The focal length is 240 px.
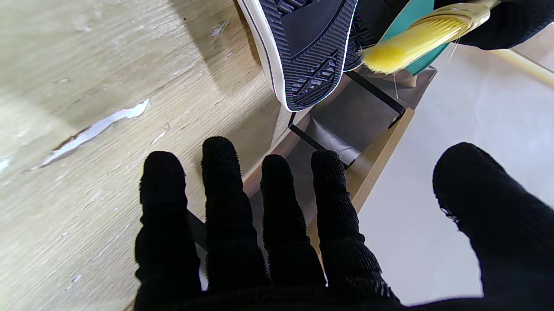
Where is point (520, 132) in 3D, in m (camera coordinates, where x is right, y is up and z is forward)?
(0.666, 0.058, 0.652)

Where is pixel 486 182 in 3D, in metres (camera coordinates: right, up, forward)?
(0.058, -0.009, 0.067)

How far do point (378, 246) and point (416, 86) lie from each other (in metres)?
0.487

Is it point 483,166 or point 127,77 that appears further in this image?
point 127,77

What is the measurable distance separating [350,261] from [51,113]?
140mm

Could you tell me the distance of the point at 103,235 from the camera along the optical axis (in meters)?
0.191

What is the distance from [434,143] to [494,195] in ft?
2.105

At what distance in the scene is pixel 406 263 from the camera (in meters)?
0.469

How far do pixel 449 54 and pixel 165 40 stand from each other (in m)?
0.945

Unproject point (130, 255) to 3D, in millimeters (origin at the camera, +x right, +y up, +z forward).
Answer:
(-170, -114, 261)

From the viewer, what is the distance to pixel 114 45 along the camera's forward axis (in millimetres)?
103

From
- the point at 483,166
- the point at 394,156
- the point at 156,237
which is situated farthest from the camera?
the point at 394,156

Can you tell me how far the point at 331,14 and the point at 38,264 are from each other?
0.239 m

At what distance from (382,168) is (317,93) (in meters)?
0.125

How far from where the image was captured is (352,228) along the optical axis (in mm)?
108

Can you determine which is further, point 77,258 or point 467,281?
point 467,281

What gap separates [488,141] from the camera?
62.9cm

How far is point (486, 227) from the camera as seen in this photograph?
0.064 metres

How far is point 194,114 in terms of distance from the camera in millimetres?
191

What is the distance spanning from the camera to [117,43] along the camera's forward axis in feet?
0.341

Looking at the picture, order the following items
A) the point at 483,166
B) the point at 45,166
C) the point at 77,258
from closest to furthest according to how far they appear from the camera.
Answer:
the point at 483,166 → the point at 45,166 → the point at 77,258

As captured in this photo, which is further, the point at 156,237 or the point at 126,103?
the point at 126,103

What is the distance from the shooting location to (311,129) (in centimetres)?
58.5
